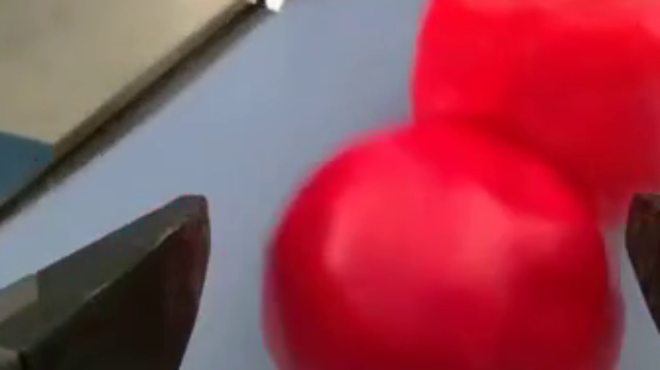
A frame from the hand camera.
Should a rope on the pepper at (x=601, y=28) be pulled leftwards to centre it in the frame?
Answer:
yes
Looking from the bottom of the picture upward, is the pepper at (x=601, y=28) seen later than the round red fruit at (x=442, y=284)?
Answer:
yes
Suppose two grippers wait at opposite side edges of the image. Which one, right or left, has the shorter reach to the round red fruit at (x=442, y=284)?
Answer:
right
I want a half-size crop that excludes the round red fruit at (x=442, y=284). Which half do I discard, right or left?
Answer:
right
